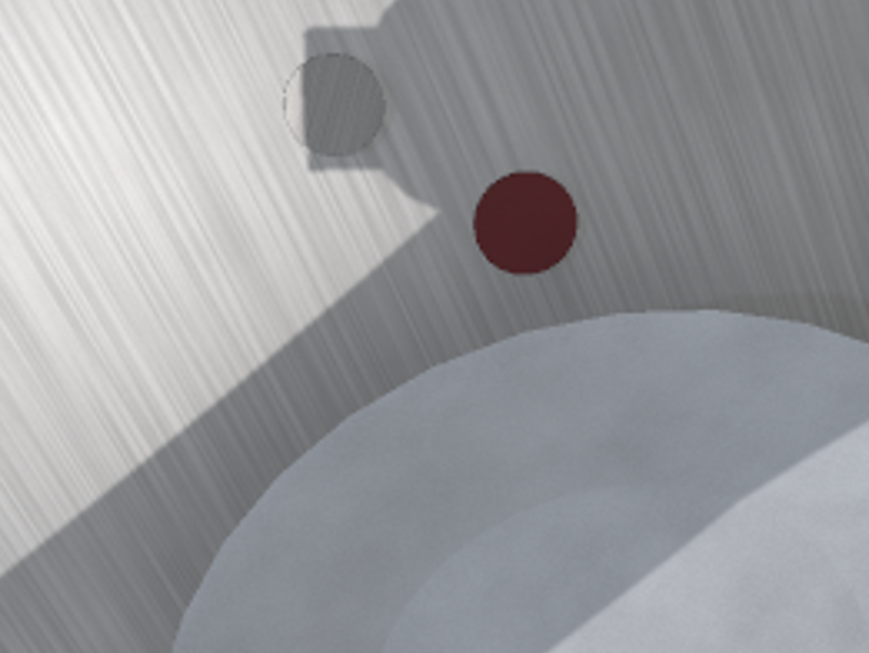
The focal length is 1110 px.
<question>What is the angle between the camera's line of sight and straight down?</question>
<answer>17°</answer>
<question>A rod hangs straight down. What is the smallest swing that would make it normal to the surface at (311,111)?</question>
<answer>0°</answer>
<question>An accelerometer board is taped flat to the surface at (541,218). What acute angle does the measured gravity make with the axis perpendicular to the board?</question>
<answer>0°</answer>
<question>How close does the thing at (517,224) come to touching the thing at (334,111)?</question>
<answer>1.0 in</answer>
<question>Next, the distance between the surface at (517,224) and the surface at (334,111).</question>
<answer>1.8 in</answer>
